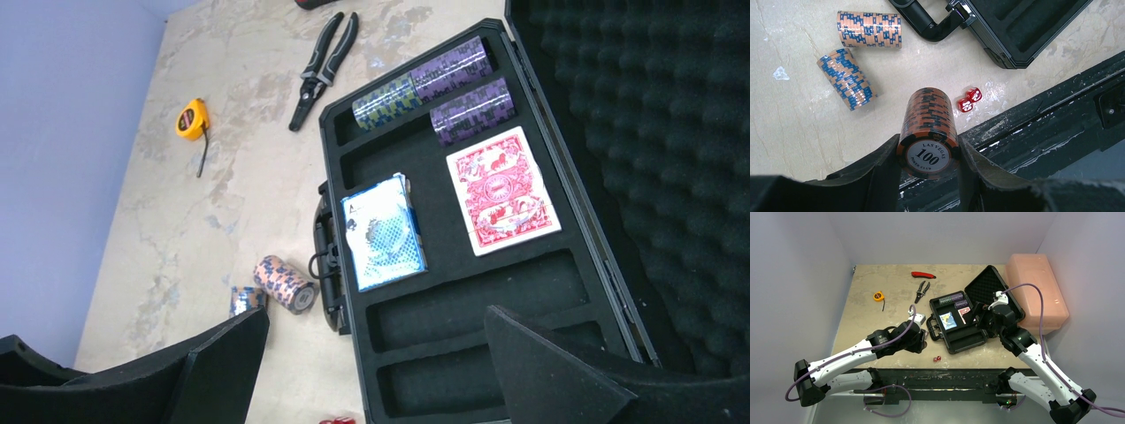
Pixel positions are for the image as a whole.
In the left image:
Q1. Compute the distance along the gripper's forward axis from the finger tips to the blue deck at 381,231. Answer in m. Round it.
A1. 0.15 m

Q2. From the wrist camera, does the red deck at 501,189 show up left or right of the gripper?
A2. Right

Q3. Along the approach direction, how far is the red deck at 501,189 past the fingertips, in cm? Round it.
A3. 15 cm

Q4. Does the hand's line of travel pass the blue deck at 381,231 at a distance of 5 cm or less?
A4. No

